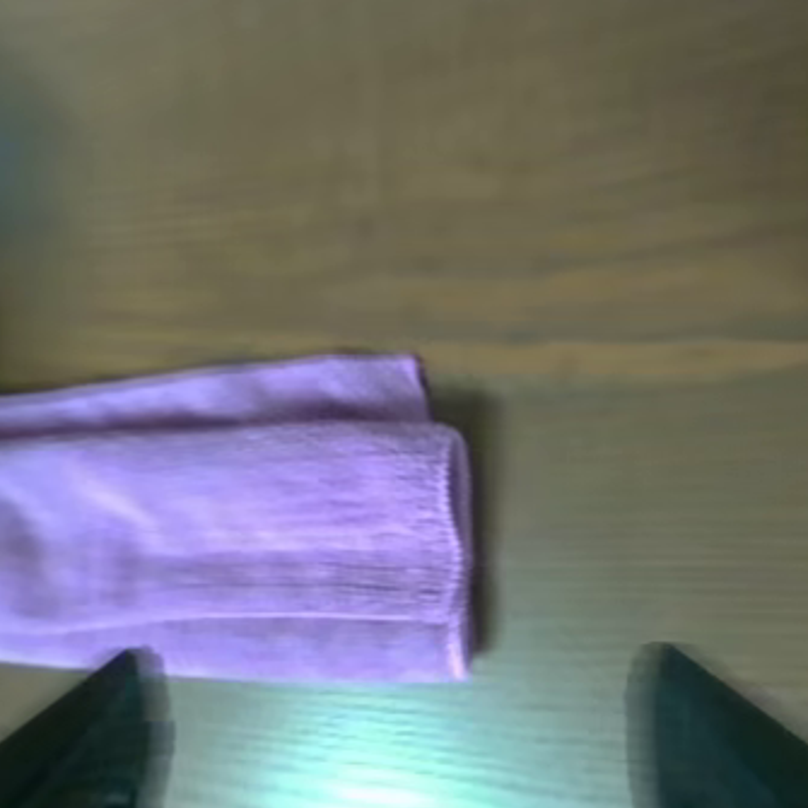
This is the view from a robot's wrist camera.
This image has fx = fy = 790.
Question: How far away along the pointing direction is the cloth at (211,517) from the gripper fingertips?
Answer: roughly 206 mm

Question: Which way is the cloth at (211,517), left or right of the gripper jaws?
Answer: left

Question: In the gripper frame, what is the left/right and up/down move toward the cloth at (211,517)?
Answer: left by 75 mm, down by 101 mm

